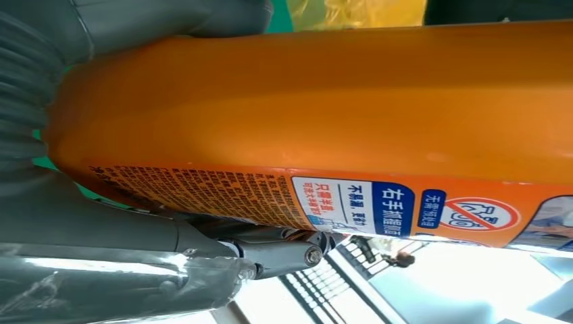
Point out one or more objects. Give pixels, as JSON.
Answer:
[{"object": "back label", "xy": [350, 202]}]

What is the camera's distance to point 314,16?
31.4 centimetres
